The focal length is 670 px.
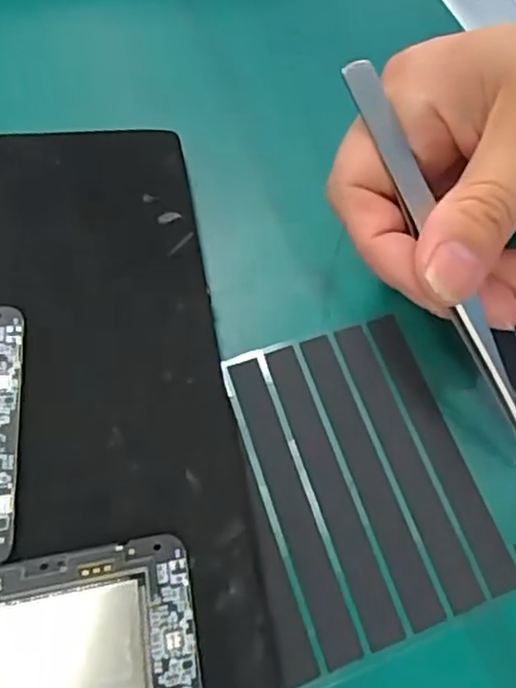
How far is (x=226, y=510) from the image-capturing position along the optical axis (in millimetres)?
191

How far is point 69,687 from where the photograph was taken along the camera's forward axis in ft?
0.531

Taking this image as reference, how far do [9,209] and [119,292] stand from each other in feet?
0.156

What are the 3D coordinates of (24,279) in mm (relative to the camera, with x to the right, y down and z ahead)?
(-70, -21, 215)

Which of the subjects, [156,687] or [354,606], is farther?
[354,606]

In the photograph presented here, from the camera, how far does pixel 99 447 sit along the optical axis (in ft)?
0.640

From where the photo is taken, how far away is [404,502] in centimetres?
20.2

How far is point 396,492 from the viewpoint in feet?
0.667

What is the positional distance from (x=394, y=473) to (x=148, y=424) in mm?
74

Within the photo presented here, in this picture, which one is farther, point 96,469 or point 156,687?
point 96,469

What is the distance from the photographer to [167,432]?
0.199 metres

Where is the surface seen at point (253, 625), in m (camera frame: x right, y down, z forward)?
(0.000, 0.069, 0.177)

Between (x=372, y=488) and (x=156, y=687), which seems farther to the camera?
(x=372, y=488)

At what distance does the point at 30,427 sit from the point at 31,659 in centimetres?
5.7

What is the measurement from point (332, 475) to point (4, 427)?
0.301 feet

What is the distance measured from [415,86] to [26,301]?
0.131 m

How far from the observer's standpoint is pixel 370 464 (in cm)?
20.7

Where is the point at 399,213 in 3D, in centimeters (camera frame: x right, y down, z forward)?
(4.1, -3.8, 18.6)

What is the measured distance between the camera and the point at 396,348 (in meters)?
0.222

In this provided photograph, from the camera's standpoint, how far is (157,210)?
235 millimetres
